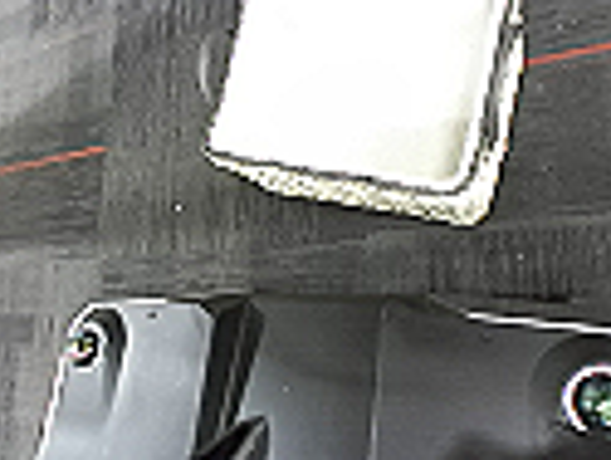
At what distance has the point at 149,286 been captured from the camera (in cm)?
87.7

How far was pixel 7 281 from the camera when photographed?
1088 mm

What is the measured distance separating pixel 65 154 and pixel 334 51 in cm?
71.1

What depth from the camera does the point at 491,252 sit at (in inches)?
23.10

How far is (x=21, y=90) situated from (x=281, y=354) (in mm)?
1137

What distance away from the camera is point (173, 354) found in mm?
479

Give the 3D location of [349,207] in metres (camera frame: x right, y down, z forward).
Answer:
(0.073, -0.036, 0.700)

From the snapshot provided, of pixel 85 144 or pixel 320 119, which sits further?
pixel 85 144

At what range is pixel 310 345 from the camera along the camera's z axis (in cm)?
45.4

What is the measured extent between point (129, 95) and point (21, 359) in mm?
651

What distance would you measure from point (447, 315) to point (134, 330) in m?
0.359

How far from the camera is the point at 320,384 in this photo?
0.431m

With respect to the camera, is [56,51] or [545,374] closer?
[545,374]

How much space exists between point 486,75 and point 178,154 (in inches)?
24.73

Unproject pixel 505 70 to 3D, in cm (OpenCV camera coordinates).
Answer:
(24.2, -19.1, 49.9)

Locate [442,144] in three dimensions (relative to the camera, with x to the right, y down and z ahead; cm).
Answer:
(20.5, -12.8, 62.5)

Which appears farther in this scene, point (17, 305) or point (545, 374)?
point (17, 305)

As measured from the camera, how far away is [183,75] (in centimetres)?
92.2

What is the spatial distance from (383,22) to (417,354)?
1.628 ft

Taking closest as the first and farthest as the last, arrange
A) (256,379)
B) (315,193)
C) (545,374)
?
(545,374) < (256,379) < (315,193)

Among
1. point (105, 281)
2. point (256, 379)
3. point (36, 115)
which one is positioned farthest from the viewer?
point (36, 115)

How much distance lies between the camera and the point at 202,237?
832mm

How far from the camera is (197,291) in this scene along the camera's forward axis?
0.821m
